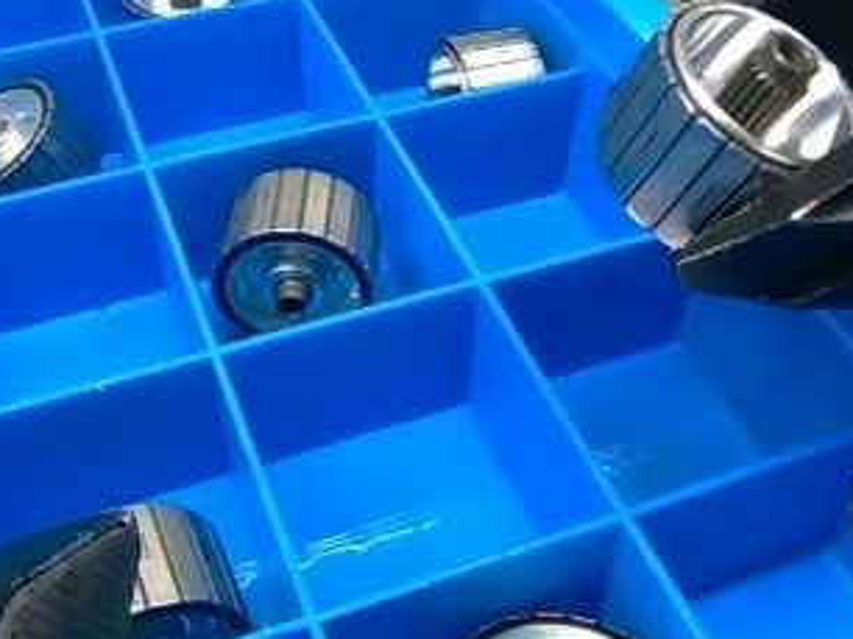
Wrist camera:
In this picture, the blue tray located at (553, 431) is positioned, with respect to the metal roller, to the left.
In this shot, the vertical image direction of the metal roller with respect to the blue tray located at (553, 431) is up.
